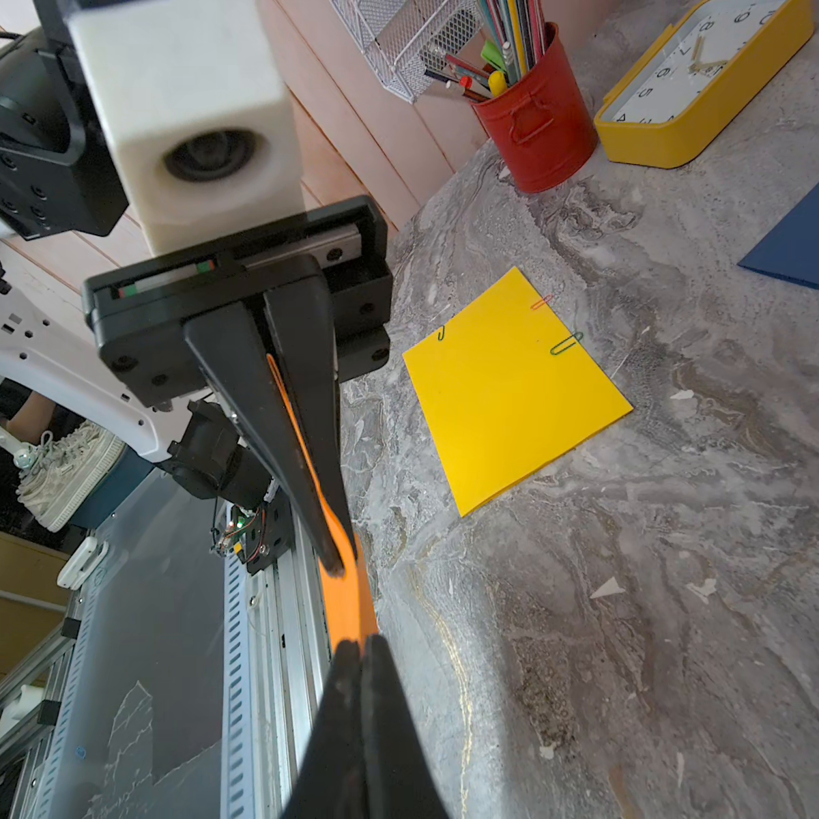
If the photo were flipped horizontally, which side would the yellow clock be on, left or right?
left
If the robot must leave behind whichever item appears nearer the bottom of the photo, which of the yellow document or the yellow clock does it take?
the yellow clock
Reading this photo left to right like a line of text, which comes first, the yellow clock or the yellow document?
the yellow document
